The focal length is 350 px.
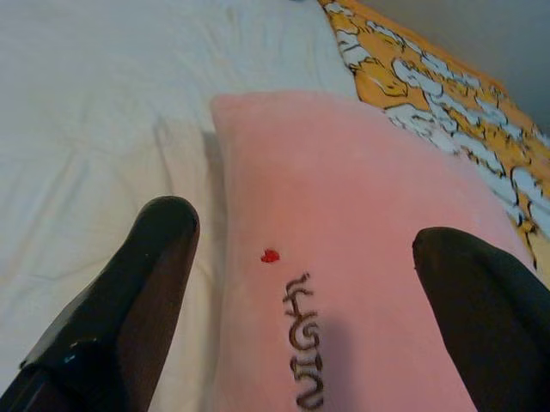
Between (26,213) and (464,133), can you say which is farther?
(464,133)

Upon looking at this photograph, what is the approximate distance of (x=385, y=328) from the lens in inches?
6.50

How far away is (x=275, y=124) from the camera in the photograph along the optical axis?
0.945 feet

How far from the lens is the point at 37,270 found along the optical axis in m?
0.242

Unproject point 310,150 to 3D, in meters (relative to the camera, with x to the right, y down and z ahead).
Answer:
(0.025, -0.042, 0.254)

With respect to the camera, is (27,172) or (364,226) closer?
(364,226)

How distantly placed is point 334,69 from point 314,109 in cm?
45.1

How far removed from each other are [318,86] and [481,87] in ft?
2.345

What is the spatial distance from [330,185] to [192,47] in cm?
41.9

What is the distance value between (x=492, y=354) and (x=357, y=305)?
4.10 inches

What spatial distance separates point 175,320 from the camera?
0.287 feet

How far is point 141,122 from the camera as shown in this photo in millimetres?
381

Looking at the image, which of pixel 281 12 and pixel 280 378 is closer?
pixel 280 378

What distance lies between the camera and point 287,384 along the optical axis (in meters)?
0.160

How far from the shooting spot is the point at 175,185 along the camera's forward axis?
1.117 ft

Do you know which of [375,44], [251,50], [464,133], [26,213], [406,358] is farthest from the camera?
[375,44]

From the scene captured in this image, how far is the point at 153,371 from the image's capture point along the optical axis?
0.240 ft

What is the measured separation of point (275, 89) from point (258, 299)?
1.395ft

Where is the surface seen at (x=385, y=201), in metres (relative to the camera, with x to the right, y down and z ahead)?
(0.068, -0.005, 0.218)

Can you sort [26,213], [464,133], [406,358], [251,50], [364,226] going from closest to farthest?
1. [406,358]
2. [364,226]
3. [26,213]
4. [251,50]
5. [464,133]

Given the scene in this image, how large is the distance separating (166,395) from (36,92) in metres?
0.317

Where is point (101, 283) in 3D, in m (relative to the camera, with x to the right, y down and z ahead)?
(-0.032, 0.014, 0.065)

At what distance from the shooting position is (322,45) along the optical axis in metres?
0.756
